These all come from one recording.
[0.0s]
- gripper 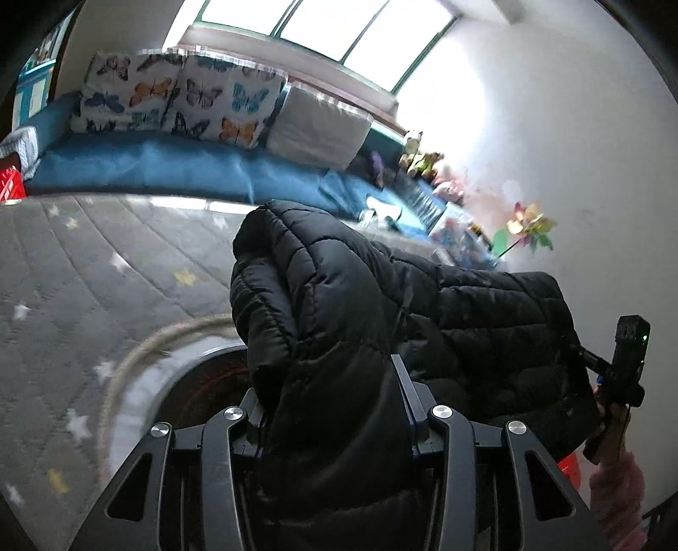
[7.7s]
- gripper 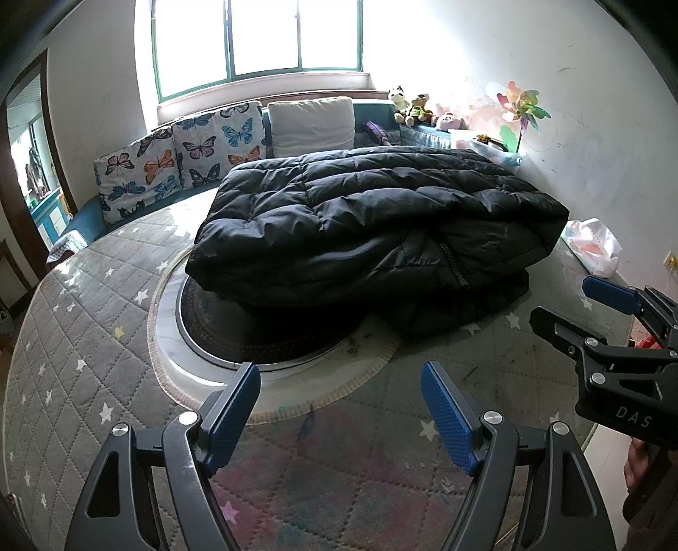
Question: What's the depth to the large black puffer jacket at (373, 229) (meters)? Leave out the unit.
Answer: 0.18

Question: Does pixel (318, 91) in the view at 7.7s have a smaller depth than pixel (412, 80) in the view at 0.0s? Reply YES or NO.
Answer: YES

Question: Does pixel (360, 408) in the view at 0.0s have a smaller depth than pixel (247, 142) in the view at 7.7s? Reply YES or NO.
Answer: YES

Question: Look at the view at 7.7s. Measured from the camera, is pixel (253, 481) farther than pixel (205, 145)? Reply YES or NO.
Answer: NO

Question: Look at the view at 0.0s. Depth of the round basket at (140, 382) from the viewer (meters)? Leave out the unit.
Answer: 0.19

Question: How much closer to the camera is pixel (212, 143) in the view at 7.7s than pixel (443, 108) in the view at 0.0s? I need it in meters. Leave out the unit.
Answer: 0.43

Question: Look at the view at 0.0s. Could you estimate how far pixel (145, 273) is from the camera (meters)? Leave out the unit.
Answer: 0.26

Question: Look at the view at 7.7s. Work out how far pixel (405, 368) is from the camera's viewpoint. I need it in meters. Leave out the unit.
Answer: 0.17

